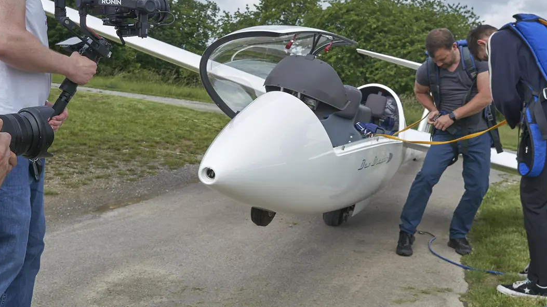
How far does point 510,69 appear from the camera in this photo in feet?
12.1

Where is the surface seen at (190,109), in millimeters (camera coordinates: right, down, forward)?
(-2348, -1262, 15440)

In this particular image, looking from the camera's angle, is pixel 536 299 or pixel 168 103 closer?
pixel 536 299

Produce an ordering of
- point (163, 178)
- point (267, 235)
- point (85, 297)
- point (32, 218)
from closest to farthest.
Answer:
point (32, 218)
point (85, 297)
point (267, 235)
point (163, 178)

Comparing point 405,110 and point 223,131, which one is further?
point 405,110

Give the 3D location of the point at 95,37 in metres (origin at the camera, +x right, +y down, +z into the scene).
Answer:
(-0.82, -0.53, 2.46)

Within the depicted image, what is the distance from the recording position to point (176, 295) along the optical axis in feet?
11.8

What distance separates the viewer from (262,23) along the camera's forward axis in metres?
26.6

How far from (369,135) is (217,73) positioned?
138 cm

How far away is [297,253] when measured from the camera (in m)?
4.61

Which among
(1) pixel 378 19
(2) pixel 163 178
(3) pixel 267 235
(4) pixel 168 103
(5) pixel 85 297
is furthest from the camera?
(1) pixel 378 19

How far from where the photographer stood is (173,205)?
5.74 metres

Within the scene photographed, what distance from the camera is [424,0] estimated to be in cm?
2909

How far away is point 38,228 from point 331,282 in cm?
227

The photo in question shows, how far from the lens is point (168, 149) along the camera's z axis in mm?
8962

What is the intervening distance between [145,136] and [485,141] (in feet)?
20.6

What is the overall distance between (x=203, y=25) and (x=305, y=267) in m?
37.3

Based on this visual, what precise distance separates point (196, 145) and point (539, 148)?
22.0 feet

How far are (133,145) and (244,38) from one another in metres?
4.92

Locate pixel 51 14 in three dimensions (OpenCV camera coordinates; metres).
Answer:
(-2.23, -1.40, 5.34)

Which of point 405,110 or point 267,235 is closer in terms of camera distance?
point 267,235

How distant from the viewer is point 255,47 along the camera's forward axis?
452 cm

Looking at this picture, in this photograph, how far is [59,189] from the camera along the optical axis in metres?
5.80
